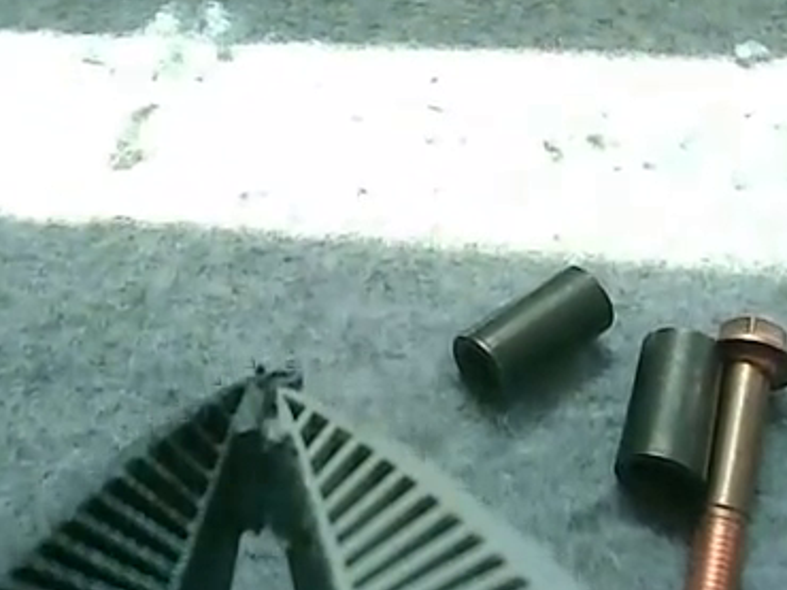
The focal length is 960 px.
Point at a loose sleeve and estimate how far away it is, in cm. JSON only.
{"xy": [534, 333], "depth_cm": 21.3}
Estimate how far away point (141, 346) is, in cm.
22.9
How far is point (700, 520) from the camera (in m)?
0.195
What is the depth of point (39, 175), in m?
0.266
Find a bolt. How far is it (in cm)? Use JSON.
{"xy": [732, 473], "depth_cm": 19.7}
